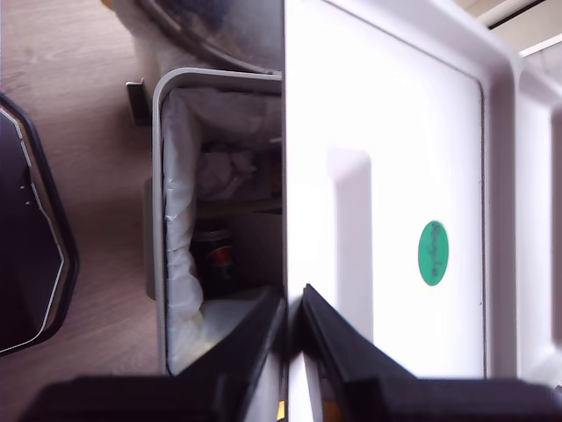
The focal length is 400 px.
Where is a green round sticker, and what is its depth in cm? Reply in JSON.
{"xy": [432, 252], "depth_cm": 20.3}
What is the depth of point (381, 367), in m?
0.081
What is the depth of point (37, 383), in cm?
85.5
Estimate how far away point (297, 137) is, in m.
0.124
